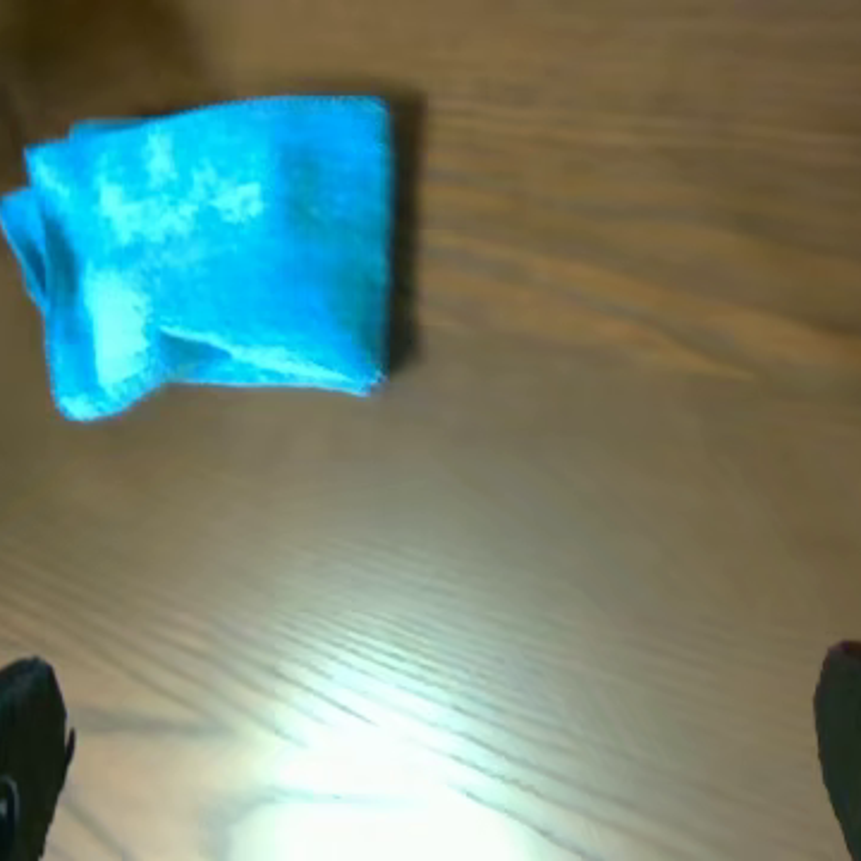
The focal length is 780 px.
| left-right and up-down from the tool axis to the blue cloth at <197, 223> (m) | left: 0.085 and up: 0.020 |
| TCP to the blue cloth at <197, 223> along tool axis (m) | 0.222 |
